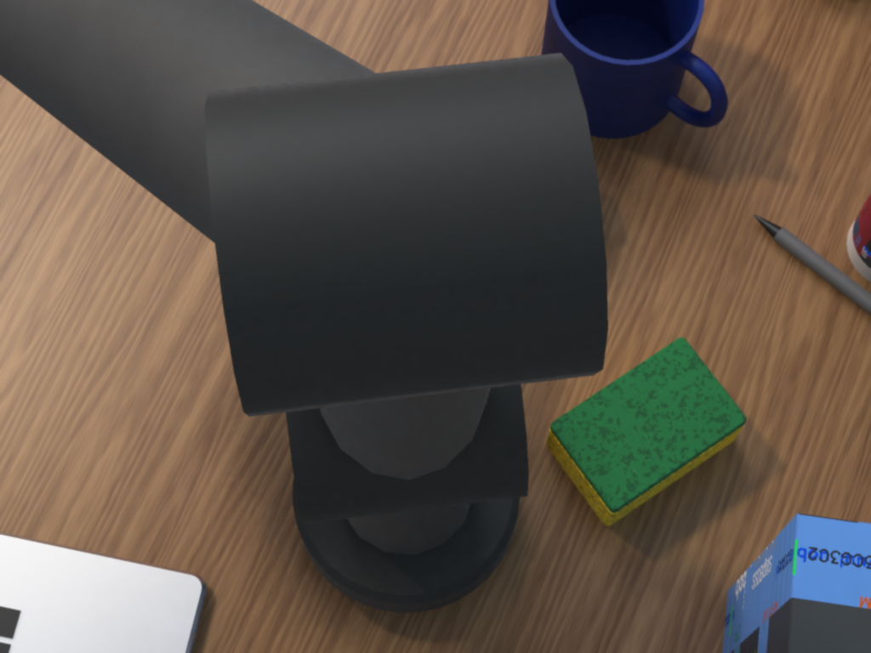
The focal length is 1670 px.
deeper object, the mug located at x=636, y=83 vs the surface at x=521, y=462: mug located at x=636, y=83
est. distance the mug located at x=636, y=83 to the sponge located at x=645, y=430 (centimetres): 20.2
viewer distance to the sponge located at x=645, y=430 (centimetres): 93.3
the surface at x=434, y=76 distance from viewpoint (centimetres): 47.9
the surface at x=218, y=8 z distance from camera (centimetres): 54.6
the surface at x=573, y=418 range from camera (centimetres): 93.6
depth reading for the surface at x=429, y=583 (centimetres): 90.8
the surface at x=278, y=459 z distance from camera (centimetres): 96.8
